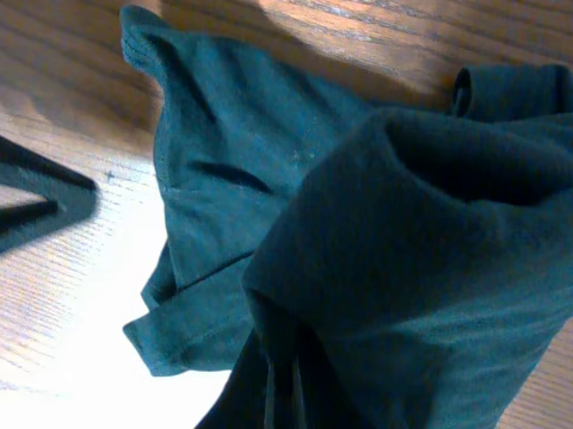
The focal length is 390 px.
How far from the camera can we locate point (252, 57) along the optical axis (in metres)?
0.17

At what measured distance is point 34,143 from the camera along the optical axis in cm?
20.7

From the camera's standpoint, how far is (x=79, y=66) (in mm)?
188

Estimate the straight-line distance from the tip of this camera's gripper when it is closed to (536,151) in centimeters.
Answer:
10.3

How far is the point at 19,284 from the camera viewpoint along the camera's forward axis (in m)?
0.24

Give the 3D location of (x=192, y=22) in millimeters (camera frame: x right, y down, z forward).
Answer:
(-42, -87, 172)

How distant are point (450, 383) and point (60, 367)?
242mm

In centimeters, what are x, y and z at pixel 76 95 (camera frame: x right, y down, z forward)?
(-10.6, -6.0, 19.3)

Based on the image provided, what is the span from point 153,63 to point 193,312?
12.6cm

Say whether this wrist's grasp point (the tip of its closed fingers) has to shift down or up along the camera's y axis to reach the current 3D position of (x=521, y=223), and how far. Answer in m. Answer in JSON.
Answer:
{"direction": "up", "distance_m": 0.032}

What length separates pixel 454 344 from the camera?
14.4 centimetres

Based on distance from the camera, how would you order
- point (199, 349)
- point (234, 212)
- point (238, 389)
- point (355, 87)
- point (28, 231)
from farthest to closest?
point (199, 349) > point (234, 212) > point (355, 87) > point (28, 231) > point (238, 389)

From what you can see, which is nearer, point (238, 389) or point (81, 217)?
point (238, 389)

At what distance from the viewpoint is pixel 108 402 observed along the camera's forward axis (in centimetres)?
25.7

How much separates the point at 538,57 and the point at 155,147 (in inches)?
6.68

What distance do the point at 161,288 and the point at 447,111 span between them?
16.6 centimetres

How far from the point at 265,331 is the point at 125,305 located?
0.567ft

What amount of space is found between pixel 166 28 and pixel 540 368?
241 mm

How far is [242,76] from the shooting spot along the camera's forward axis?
0.562 feet

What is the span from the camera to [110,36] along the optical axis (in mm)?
181

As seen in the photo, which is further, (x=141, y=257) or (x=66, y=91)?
(x=141, y=257)

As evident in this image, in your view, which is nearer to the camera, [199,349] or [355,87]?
[355,87]

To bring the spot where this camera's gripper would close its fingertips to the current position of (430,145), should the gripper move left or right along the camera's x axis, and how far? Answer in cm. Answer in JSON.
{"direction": "right", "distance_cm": 4.7}

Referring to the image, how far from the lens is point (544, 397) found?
0.20 meters

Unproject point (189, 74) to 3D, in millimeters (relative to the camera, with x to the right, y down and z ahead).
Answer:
(-44, -63, 173)

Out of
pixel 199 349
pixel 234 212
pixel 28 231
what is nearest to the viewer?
pixel 28 231

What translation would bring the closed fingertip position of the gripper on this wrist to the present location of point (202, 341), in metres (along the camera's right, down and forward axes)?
(-0.044, 0.035, 0.117)
